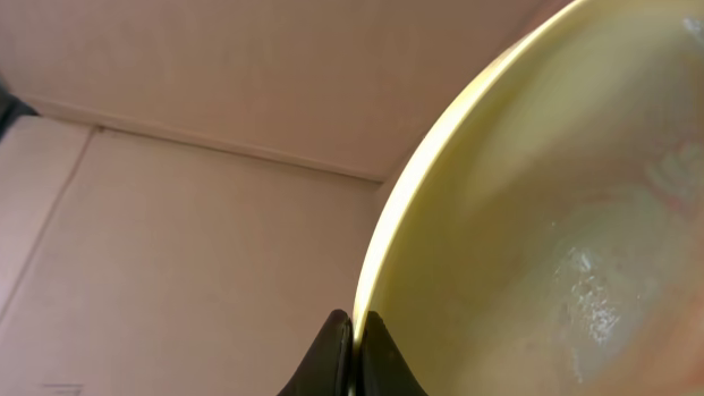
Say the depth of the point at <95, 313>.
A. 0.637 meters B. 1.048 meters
A.
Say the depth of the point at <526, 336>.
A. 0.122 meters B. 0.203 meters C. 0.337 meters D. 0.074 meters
A.
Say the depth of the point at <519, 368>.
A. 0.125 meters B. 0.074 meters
A.
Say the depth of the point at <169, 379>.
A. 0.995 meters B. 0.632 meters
B.
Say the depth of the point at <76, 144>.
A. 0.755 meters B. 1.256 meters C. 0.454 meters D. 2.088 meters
A.
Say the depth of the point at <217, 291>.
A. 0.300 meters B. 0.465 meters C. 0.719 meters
C.
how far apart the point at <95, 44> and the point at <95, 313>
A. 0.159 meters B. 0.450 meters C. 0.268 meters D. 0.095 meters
B.
